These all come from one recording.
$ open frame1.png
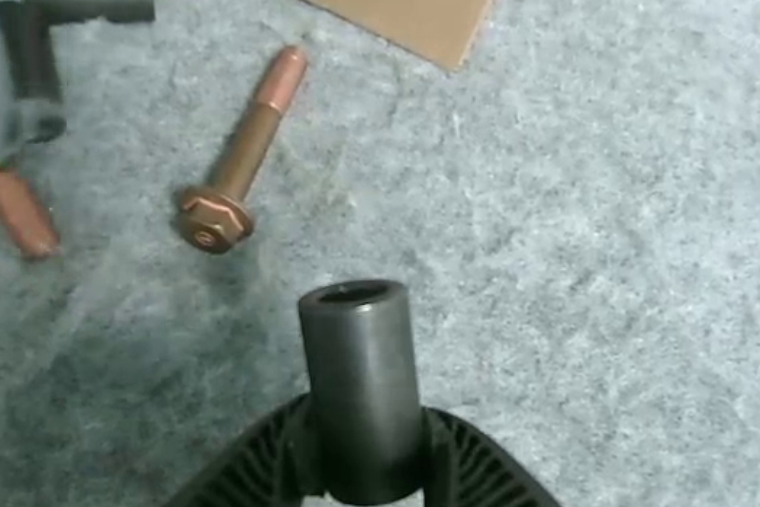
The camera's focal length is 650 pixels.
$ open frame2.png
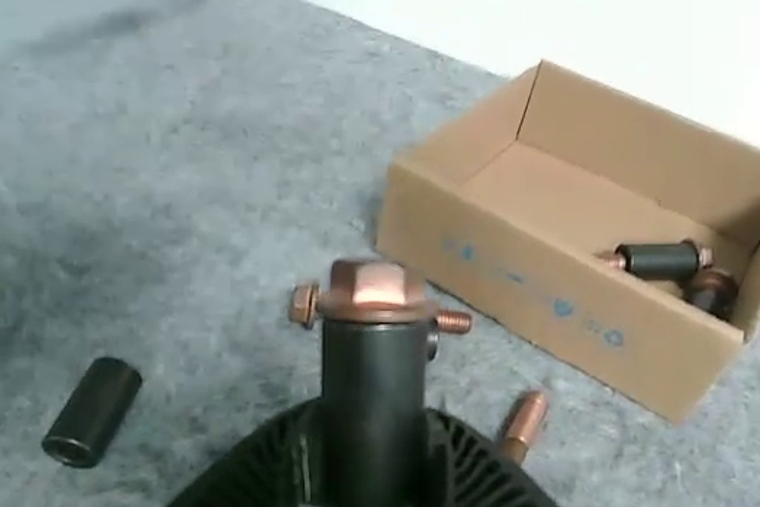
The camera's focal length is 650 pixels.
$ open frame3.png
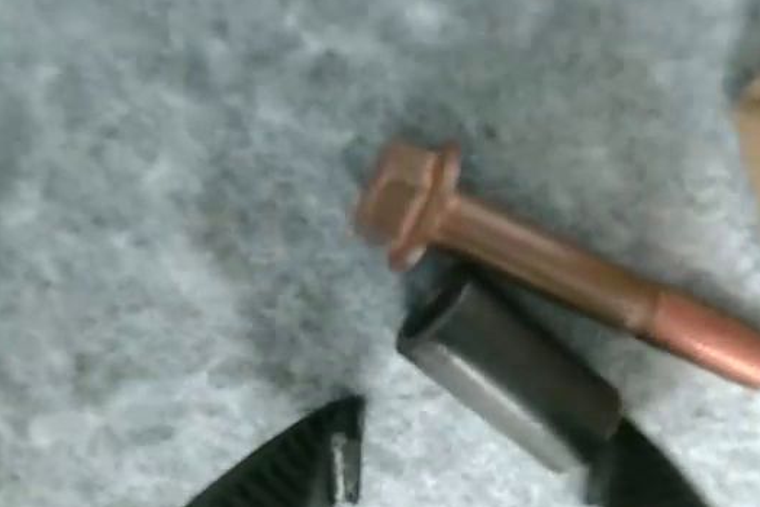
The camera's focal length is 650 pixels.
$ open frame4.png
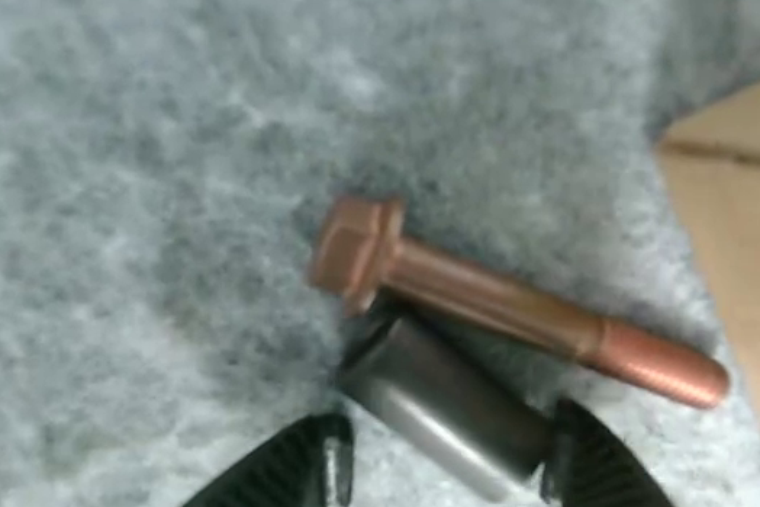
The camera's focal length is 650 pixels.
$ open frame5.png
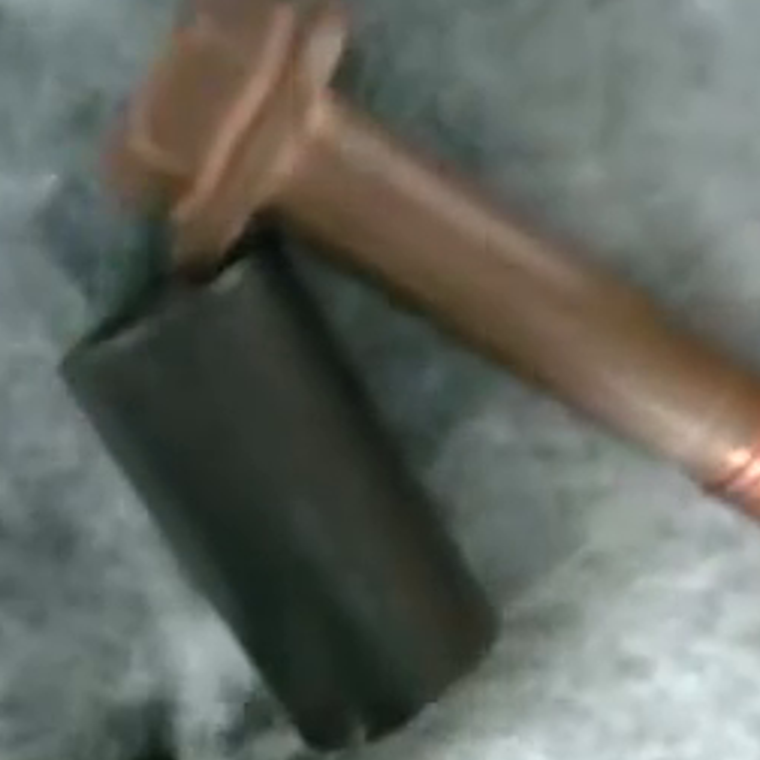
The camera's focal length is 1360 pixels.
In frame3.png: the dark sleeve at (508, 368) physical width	1.6 centimeters
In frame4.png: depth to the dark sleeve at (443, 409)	9.6 centimeters
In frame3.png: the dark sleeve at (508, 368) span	3.6 centimeters
